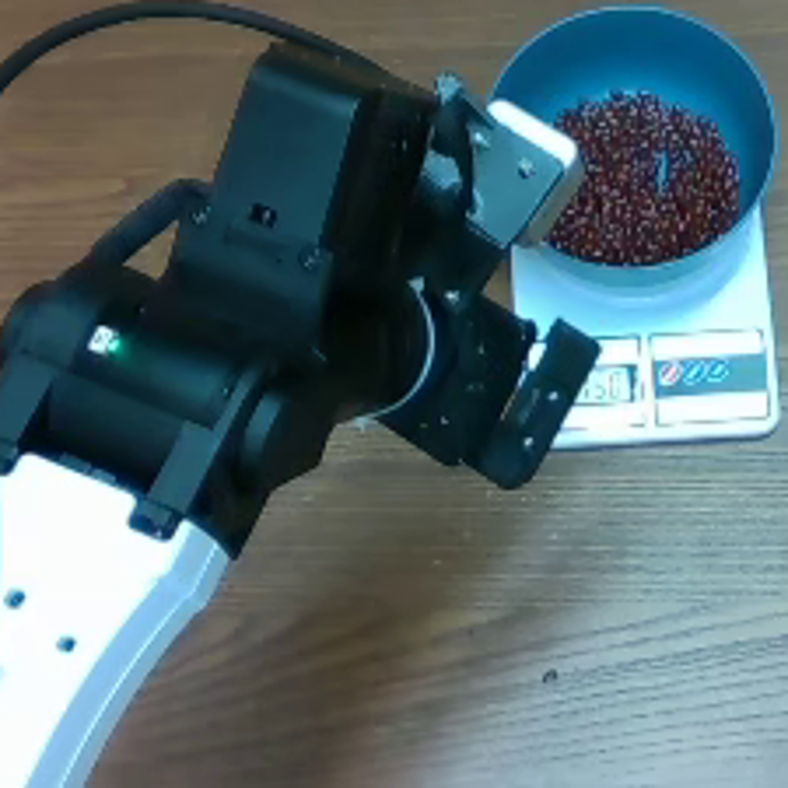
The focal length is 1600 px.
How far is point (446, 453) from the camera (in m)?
0.604
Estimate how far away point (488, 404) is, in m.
0.596
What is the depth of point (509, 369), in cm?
59.2
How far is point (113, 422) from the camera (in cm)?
42.7
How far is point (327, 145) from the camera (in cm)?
47.2
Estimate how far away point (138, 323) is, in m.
0.437
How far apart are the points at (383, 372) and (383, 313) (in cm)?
2.0
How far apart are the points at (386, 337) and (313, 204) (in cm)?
8.0
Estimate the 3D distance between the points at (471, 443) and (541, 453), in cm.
2.9
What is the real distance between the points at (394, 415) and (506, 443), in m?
0.044
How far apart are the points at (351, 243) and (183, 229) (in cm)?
5.1
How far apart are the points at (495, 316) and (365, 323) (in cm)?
7.1
